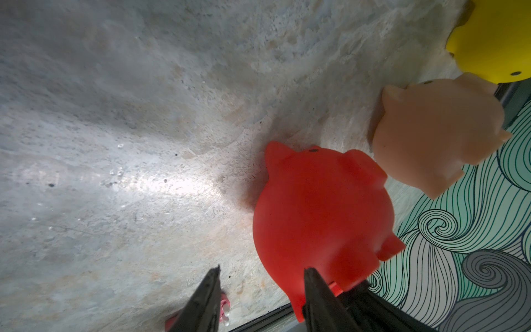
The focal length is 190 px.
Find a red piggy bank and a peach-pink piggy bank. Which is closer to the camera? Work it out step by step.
Red piggy bank: at (323, 219), depth ≈ 11.9 cm
Peach-pink piggy bank: at (439, 130), depth ≈ 18.2 cm
Comparison: 11.9 < 18.2
Closer: red piggy bank
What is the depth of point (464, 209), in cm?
60.9
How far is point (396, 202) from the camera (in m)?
0.508
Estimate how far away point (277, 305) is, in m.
0.366
